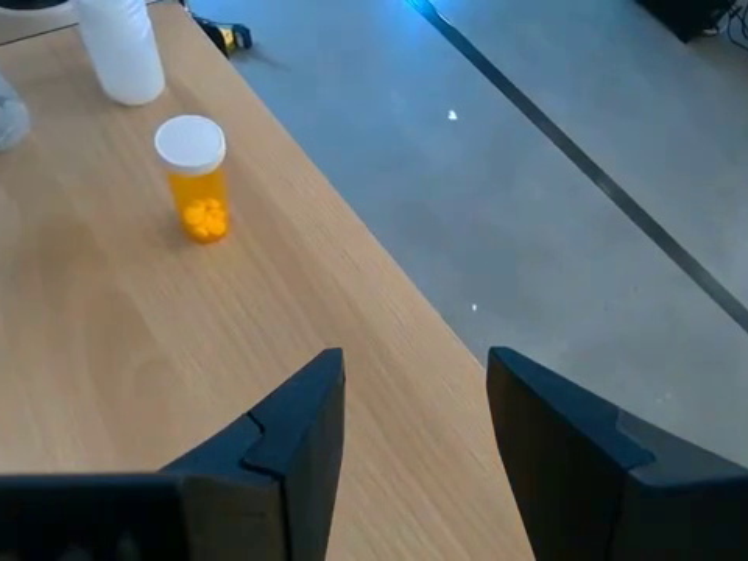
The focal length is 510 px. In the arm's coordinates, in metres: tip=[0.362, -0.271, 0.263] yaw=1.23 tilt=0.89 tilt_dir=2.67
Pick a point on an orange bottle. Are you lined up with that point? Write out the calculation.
Orange bottle: pixel (192, 175)
Where the gripper would land if lowered vertically: (354, 465)
Error right in the picture ≈ -0.075 m
Error up in the picture ≈ 0.098 m
Picture right, in the arm's axes = (cos(yaw), sin(yaw)) = (cos(1.23), sin(1.23)) = (0.334, 0.942)
Picture up, in the arm's axes = (-sin(yaw), cos(yaw)) = (-0.942, 0.334)
Move = error right × picture right + error up × picture up = -0.075 × (0.334, 0.942) + 0.098 × (-0.942, 0.334) = (-0.117, -0.038) m
Target = tip + move = (0.362, -0.271) + (-0.117, -0.038) = (0.245, -0.309) m
Length of the move = √((-0.117)² + (-0.038)²) = 0.123 m
Lined up (within 0.02 m)? 0.123 ≥ 0.02, so no
